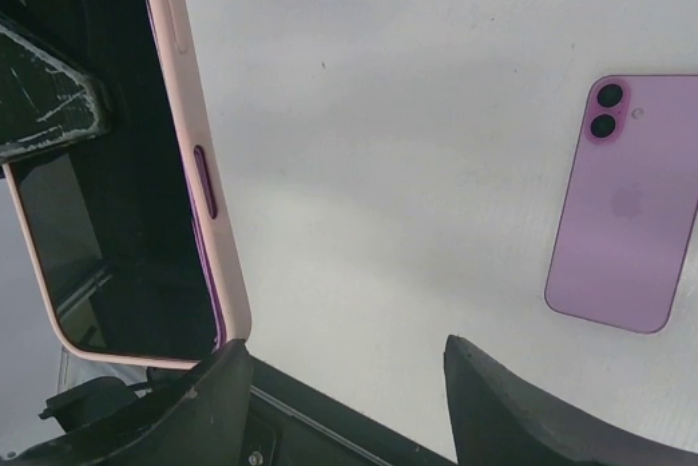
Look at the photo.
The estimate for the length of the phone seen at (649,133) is 5.8 in.
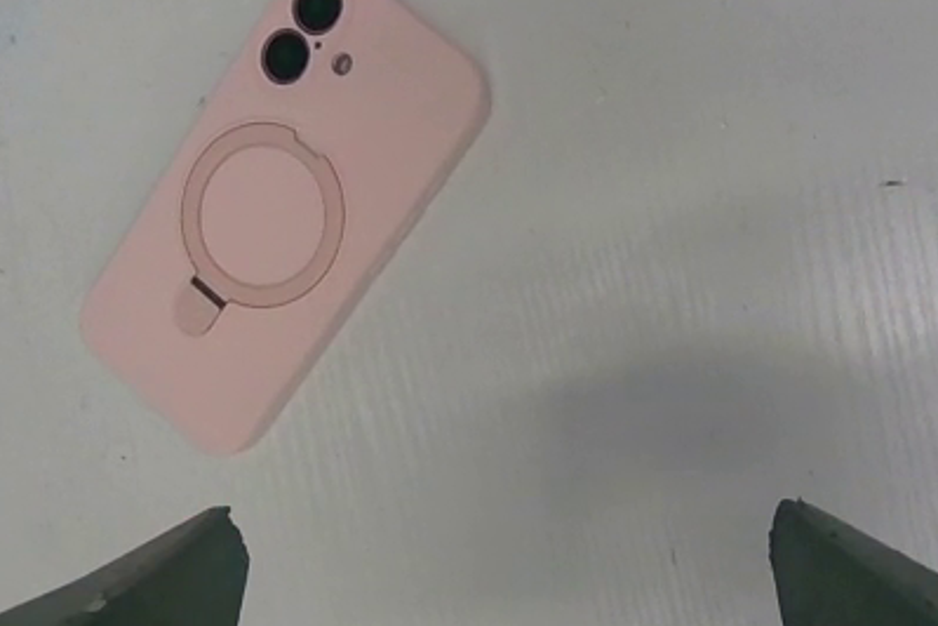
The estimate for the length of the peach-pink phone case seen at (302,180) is 5.9 in.
